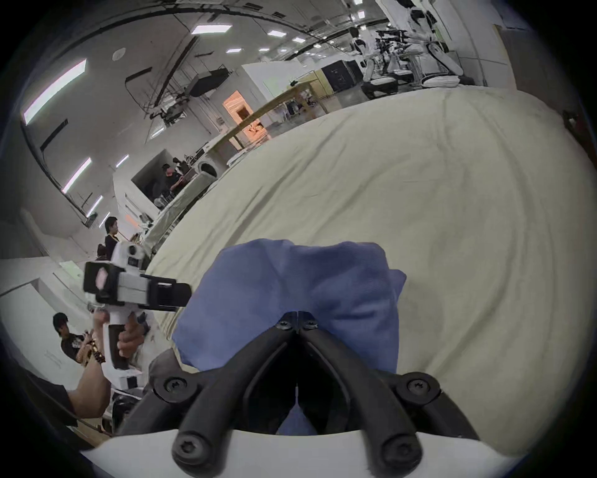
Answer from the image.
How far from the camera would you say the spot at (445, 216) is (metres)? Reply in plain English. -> Looks like 0.14 m.
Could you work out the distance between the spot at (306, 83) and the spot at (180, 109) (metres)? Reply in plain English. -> The distance is about 7.32 m.
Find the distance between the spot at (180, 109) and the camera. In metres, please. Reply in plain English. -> The spot at (180, 109) sits about 4.98 m away.
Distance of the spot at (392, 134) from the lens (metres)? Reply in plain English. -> 0.30 m or so.
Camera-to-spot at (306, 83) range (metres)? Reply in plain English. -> Looks like 1.36 m.
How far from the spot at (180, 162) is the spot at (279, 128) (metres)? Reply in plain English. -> Just about 3.74 m.
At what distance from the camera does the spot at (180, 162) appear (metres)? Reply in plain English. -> Maybe 4.73 m.
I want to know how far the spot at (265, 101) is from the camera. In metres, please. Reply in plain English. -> Its depth is about 5.42 m.
